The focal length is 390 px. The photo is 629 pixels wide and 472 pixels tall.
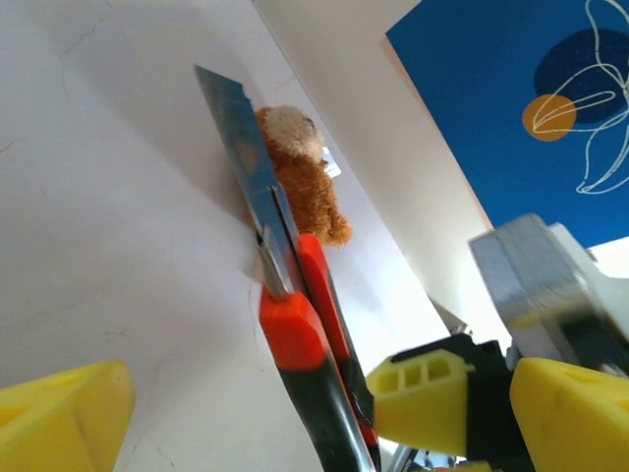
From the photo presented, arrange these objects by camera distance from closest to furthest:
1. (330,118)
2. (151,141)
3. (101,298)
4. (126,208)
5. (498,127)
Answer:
1. (101,298)
2. (126,208)
3. (151,141)
4. (498,127)
5. (330,118)

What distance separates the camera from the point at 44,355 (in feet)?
0.930

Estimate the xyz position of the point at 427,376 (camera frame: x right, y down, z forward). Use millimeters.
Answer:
(49, 61, 168)

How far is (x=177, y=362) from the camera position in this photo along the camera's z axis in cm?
34.4

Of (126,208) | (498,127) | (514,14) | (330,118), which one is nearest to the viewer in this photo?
(126,208)

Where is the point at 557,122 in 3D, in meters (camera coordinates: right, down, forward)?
(0.318, -0.148, 0.502)

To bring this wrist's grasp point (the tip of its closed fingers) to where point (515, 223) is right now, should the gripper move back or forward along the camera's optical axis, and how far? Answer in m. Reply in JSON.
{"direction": "forward", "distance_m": 0.032}

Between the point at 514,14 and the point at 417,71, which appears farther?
the point at 417,71

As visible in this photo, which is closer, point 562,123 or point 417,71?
point 562,123

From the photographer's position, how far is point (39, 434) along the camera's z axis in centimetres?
6.5

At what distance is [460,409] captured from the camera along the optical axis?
166 mm

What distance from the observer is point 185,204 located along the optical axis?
403 mm

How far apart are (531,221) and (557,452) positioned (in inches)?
2.69

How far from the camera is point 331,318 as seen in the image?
0.376 feet

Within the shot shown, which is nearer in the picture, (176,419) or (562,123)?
(176,419)

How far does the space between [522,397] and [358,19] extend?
0.628 meters

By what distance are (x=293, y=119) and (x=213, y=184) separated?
115 mm

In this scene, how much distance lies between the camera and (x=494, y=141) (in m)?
0.552

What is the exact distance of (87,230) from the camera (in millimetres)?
332

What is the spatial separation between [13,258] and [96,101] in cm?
17.3

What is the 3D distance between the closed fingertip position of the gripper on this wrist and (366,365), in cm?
42.6

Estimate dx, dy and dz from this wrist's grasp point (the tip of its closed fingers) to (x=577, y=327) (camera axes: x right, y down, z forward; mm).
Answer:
(66, -11, 5)

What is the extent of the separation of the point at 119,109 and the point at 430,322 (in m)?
0.524

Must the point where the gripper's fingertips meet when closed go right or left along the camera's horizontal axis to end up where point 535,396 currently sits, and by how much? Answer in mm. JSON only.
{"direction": "right", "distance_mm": 47}

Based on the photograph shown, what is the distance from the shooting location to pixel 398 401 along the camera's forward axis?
0.552 feet

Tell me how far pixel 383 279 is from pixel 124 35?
454mm

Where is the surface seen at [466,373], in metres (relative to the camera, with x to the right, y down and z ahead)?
(0.063, 0.057, 0.160)
